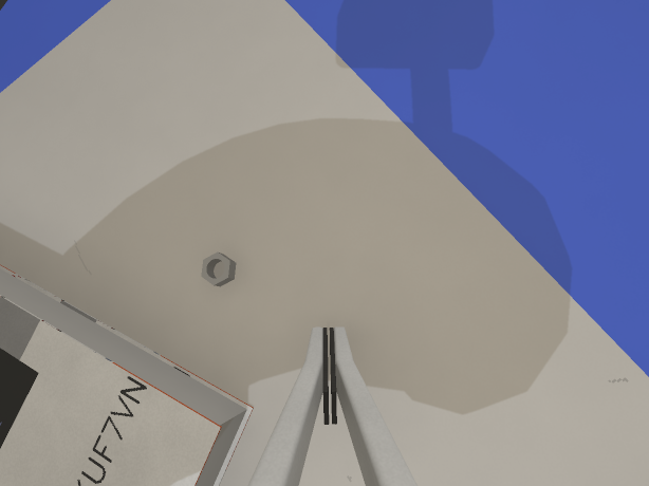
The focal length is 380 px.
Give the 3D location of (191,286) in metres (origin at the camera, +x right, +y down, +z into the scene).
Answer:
(-0.061, 0.020, 0.175)

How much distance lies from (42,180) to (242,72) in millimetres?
122

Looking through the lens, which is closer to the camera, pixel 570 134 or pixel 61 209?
pixel 570 134

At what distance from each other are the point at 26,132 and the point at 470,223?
239 mm

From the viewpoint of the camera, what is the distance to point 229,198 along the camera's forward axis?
180mm

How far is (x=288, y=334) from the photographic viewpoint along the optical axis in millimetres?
162

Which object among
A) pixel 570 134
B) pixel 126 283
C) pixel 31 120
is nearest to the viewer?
pixel 570 134

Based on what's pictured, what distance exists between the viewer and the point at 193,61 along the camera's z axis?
0.20 meters

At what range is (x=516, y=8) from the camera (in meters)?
0.17

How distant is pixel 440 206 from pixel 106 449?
0.16 m

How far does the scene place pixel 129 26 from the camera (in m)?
0.21

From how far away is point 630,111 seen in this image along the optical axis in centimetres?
15.4

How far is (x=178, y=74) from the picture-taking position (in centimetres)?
20.0

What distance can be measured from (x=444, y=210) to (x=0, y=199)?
9.11 inches

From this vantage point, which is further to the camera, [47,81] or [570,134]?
[47,81]

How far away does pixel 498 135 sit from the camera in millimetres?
162

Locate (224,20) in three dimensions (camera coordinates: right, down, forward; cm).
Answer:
(-5.3, -11.8, 20.1)

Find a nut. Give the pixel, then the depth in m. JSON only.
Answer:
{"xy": [210, 266], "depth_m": 0.171}
